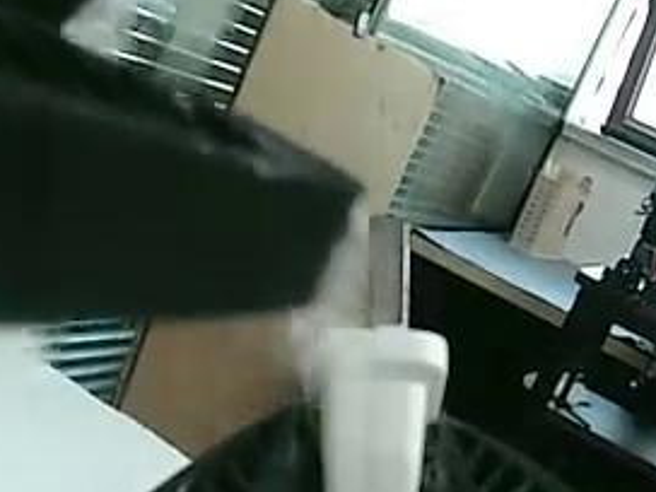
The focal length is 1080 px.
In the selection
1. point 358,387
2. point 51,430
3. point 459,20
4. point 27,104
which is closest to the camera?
point 27,104

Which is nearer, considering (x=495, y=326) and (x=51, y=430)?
(x=51, y=430)

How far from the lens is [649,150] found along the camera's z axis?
2.235m

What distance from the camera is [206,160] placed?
72 mm

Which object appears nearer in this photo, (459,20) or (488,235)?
(459,20)

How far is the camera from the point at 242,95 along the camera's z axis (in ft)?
3.985

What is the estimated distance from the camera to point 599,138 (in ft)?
6.956

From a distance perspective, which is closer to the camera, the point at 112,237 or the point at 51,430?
the point at 112,237

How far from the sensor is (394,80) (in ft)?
4.697

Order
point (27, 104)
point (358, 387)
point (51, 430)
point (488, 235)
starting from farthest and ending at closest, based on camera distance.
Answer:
1. point (488, 235)
2. point (51, 430)
3. point (358, 387)
4. point (27, 104)

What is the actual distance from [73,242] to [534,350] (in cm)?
183.6

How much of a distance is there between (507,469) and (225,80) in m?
1.144

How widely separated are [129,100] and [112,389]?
1.182 meters

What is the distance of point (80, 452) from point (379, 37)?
3.185ft

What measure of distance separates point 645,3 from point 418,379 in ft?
7.366

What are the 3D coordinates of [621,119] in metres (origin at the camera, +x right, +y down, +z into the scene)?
(0.623, -0.271, 2.276)

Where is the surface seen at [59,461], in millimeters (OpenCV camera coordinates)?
(-126, 102, 525)

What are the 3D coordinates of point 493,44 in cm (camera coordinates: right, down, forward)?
(26.4, -32.3, 172.9)

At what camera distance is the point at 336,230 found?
8.1 centimetres

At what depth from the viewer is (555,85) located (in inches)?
79.40

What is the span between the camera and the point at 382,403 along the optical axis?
0.114 m

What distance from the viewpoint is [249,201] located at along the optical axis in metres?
0.075

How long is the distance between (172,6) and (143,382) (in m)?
0.419
